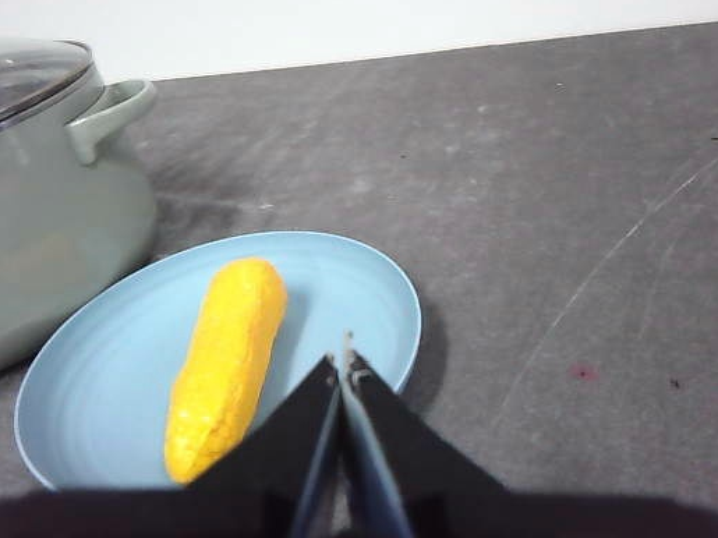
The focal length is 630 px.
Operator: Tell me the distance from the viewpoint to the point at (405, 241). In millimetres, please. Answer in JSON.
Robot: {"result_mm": 402}
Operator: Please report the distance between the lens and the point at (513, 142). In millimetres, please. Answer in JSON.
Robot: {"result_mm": 492}
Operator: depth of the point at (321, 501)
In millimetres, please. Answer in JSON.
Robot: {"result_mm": 103}
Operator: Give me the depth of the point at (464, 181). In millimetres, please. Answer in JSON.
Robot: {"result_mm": 454}
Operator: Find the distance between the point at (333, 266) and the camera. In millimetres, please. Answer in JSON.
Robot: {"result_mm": 372}
